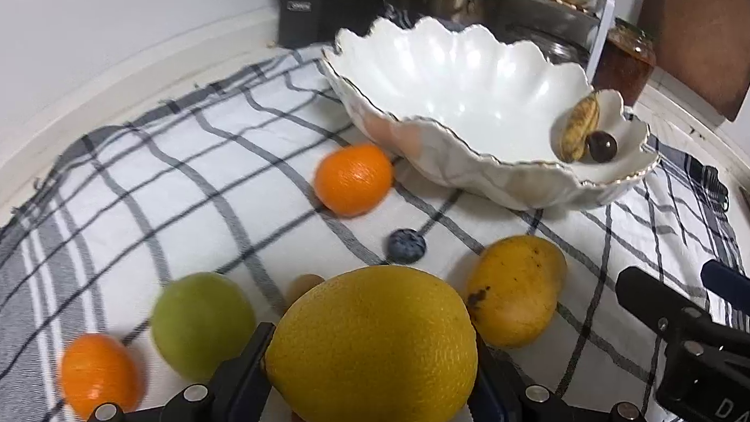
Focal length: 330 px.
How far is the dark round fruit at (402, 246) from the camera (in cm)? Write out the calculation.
Physical span ≈ 2.2 cm
Edge pixels: (386, 246), (426, 246)
Apparent span = 426 - 386 = 40 px
Depth = focal length × physical span / apparent span = 330 × 2.2 / 40 = 18.2 cm
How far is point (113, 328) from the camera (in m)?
0.148
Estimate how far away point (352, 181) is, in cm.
18.3
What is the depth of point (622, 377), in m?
0.139
